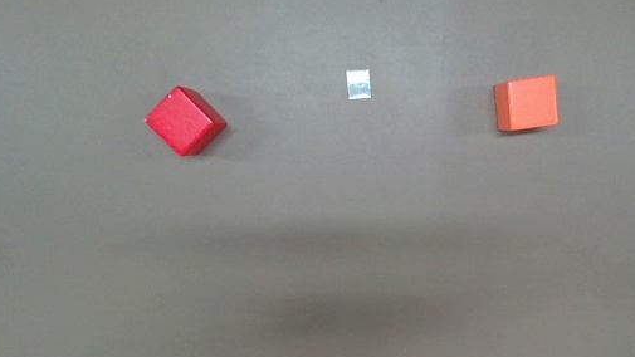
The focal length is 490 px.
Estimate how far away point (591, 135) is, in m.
0.550
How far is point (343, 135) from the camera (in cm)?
53.0
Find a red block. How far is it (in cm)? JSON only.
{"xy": [182, 118], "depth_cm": 47.0}
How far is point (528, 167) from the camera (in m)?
0.553
